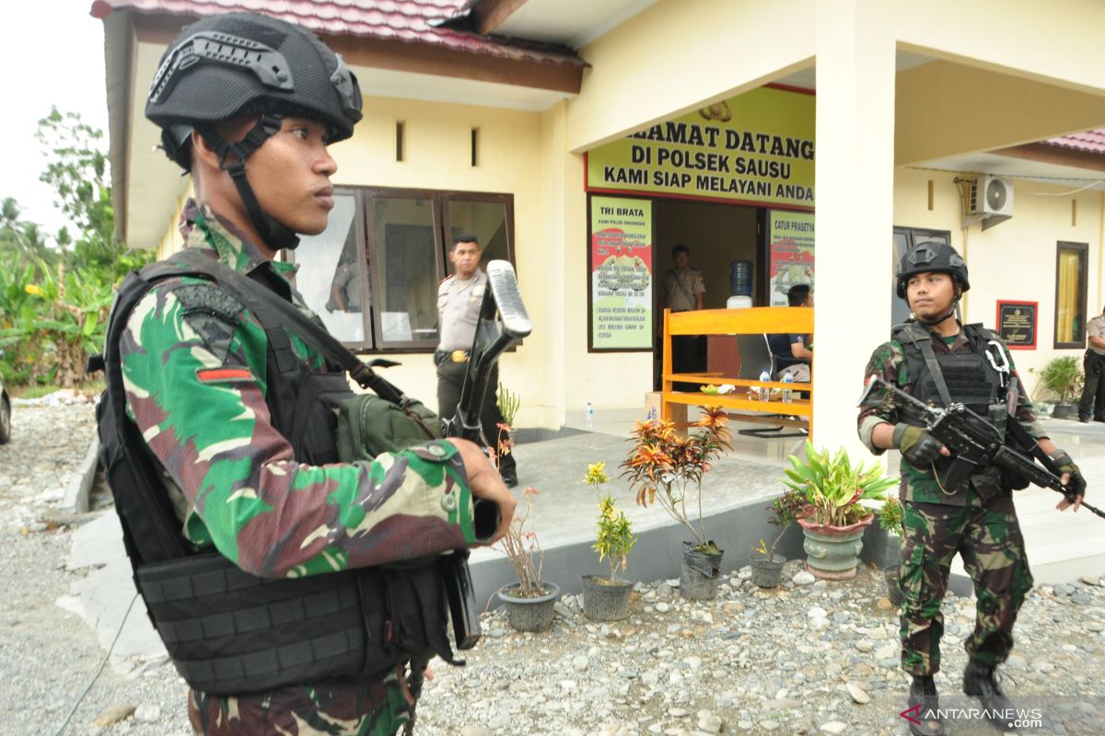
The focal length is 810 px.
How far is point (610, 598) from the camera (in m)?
3.94
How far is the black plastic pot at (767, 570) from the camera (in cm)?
431.2
